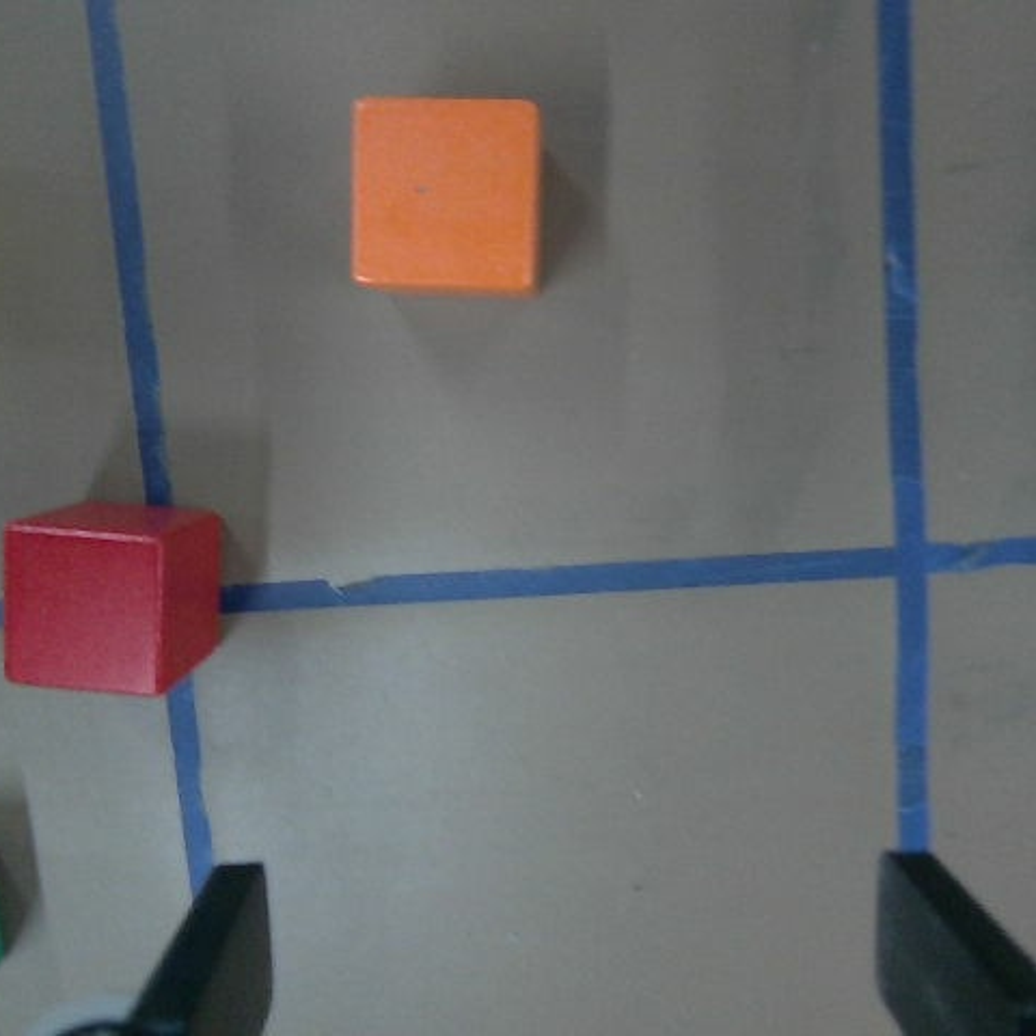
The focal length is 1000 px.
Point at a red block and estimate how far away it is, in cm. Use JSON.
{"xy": [111, 583], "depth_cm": 29.1}
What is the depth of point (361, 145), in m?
0.270
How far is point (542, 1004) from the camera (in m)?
0.355
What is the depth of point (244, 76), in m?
0.315
